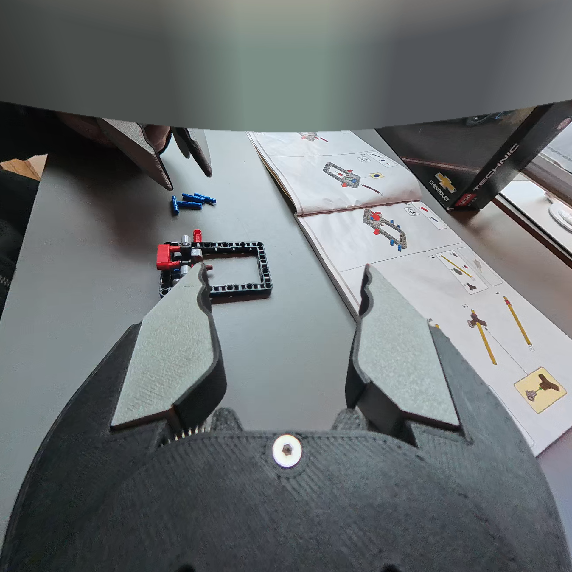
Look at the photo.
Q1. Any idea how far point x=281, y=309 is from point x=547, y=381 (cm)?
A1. 23 cm

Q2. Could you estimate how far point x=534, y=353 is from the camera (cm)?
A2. Approximately 22 cm.

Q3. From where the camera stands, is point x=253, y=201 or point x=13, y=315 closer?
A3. The nearer one is point x=13, y=315.

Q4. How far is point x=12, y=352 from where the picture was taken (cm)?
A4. Roughly 15 cm.

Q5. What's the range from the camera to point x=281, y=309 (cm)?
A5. Close to 20 cm.

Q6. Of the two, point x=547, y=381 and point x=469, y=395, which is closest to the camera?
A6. Point x=469, y=395.

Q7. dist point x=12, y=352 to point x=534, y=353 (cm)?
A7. Roughly 40 cm in a straight line.

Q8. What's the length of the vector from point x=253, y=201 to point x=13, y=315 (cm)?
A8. They're about 22 cm apart.

